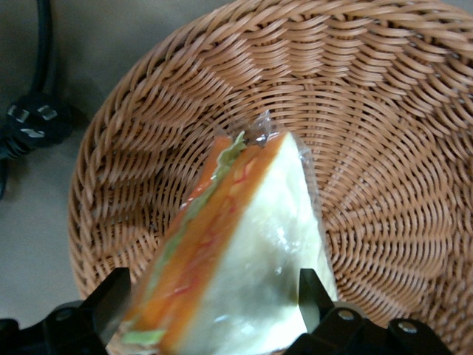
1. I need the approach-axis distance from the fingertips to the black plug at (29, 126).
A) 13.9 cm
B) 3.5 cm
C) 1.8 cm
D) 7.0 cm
B
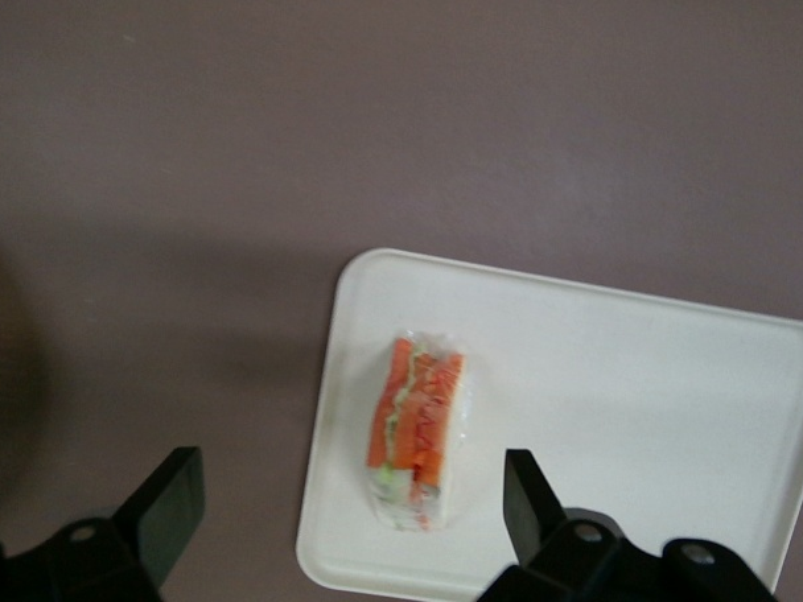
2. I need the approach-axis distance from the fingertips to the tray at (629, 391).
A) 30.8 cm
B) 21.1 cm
B
